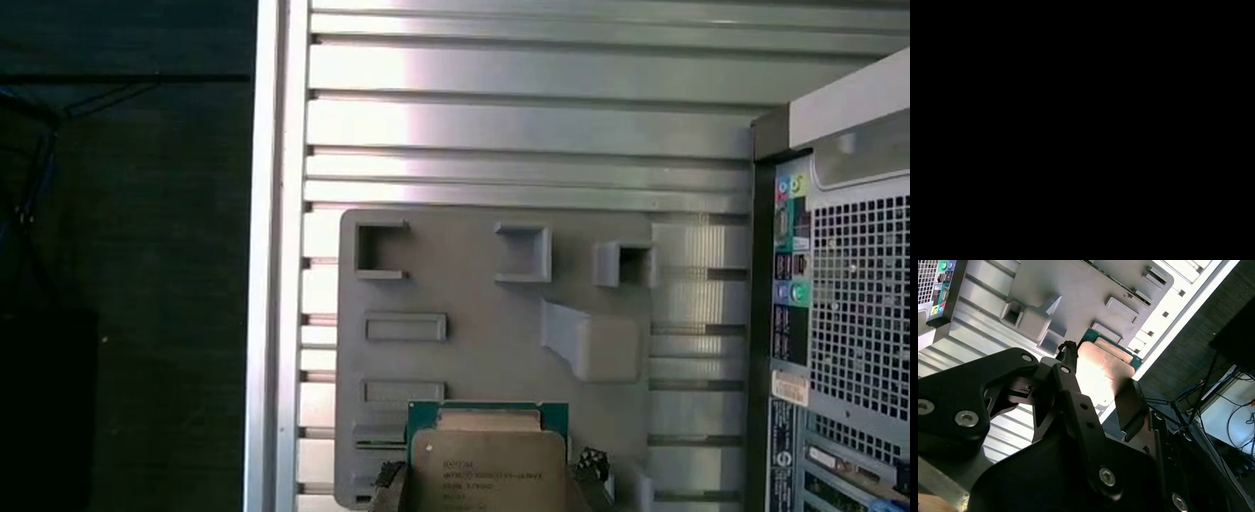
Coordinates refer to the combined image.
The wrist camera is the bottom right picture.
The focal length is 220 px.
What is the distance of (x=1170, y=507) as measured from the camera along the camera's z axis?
0.215 feet

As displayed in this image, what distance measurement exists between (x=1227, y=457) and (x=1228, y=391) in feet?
2.329

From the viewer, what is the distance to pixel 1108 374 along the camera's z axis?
0.506ft

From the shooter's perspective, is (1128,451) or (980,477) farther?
(1128,451)

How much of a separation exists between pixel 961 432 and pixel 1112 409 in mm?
417

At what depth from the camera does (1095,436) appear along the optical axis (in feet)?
0.253

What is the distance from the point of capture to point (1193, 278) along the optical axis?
1.097 feet

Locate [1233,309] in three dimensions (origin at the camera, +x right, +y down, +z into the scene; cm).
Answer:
(78.9, -41.3, 114.2)

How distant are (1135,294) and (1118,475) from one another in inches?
12.26

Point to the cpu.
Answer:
[1104,363]

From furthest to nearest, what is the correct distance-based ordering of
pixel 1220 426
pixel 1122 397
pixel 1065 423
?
pixel 1220 426, pixel 1122 397, pixel 1065 423

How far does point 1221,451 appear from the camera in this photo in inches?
63.54

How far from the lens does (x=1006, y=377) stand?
0.092 metres

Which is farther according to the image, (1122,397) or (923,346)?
(923,346)

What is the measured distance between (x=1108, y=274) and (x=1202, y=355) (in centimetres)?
116.4

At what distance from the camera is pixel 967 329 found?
38.2 centimetres

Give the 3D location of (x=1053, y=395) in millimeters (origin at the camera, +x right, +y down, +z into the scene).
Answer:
(-16, 5, 103)

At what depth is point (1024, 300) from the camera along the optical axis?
350mm
